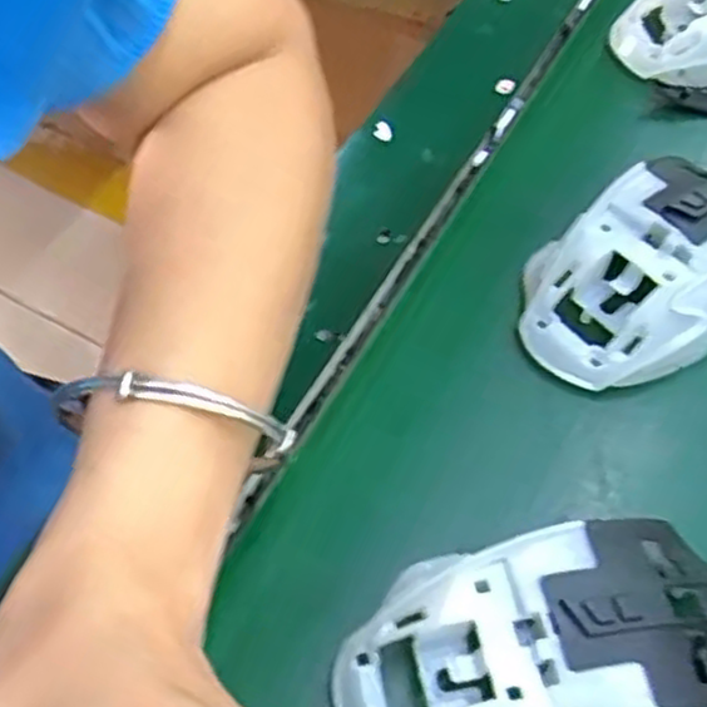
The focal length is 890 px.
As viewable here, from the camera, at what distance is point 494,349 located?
335 mm

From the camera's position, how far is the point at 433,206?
0.35m

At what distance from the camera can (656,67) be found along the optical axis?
39.9 cm

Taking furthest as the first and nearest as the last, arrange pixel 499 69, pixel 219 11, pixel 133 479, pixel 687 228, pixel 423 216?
pixel 499 69 > pixel 423 216 > pixel 687 228 > pixel 219 11 > pixel 133 479

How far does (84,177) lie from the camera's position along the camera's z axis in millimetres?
1284

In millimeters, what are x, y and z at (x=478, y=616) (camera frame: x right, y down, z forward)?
(34, 71, 243)

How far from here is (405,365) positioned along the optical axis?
35.1 centimetres

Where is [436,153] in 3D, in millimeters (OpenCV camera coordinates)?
(35, -83, 370)

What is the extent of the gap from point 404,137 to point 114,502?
0.22 m

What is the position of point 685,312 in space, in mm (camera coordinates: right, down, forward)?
(113, -14, 306)

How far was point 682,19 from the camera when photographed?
402 millimetres

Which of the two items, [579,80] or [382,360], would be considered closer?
[382,360]

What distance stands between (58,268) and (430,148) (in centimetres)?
104.8

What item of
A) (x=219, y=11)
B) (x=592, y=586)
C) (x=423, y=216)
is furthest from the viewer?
(x=423, y=216)

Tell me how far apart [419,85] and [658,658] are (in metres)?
0.26

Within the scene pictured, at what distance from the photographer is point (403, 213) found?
0.35 m

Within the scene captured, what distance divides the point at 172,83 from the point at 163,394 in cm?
10.5

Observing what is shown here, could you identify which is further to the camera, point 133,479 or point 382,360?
point 382,360

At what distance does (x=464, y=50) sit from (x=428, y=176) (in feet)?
0.27

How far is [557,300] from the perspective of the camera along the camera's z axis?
1.053 feet

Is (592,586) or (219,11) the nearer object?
(592,586)

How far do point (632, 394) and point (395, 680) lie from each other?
12.9cm

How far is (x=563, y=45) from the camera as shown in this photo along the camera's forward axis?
1.397ft
